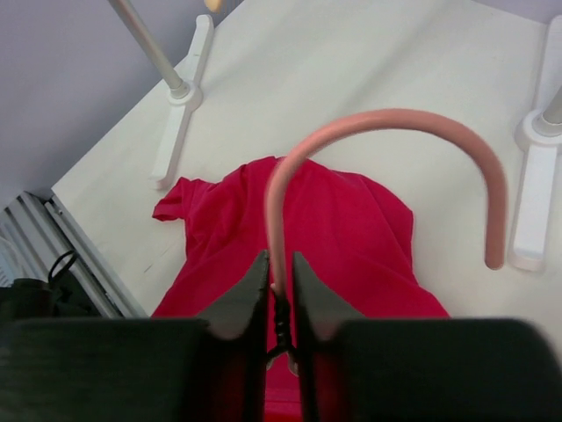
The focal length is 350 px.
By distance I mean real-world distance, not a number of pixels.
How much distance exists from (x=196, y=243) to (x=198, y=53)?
0.382 meters

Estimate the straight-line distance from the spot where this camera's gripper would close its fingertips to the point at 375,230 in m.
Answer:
0.295

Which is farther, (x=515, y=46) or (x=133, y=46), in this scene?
(x=133, y=46)

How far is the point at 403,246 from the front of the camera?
0.418 metres

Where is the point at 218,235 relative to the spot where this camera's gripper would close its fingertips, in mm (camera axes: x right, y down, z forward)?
(-85, 7, 301)

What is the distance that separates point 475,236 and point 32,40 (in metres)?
0.688

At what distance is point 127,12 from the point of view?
0.446 meters

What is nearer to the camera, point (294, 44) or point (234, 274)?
point (234, 274)

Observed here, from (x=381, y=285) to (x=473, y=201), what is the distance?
16.7cm

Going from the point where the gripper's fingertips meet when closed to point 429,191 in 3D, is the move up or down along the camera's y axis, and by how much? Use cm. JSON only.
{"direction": "up", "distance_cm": 5.0}

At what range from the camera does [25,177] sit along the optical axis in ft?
2.064

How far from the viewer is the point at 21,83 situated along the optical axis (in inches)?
21.19

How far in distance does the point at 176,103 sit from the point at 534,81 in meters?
0.546

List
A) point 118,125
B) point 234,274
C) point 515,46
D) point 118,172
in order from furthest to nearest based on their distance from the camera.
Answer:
point 118,125, point 118,172, point 515,46, point 234,274

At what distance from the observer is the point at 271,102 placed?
573mm

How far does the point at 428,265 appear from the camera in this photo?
16.39 inches

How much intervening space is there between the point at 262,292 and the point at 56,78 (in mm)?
650

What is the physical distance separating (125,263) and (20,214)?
268 millimetres

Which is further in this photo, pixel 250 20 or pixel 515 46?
pixel 250 20

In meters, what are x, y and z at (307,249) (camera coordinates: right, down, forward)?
(0.029, 0.043, 0.433)

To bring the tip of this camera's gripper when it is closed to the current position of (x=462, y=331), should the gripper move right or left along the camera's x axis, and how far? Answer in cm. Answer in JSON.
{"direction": "right", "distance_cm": 1.9}

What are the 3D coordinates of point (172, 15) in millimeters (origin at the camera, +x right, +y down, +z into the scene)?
(-212, -377, 643)

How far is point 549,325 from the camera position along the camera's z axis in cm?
36.3

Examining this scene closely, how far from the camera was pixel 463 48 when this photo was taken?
52.0cm

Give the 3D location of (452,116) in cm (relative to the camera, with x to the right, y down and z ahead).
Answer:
(23.8, -13.9, 48.4)

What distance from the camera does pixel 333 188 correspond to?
45.5cm

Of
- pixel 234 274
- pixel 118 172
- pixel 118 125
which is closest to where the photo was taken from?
pixel 234 274
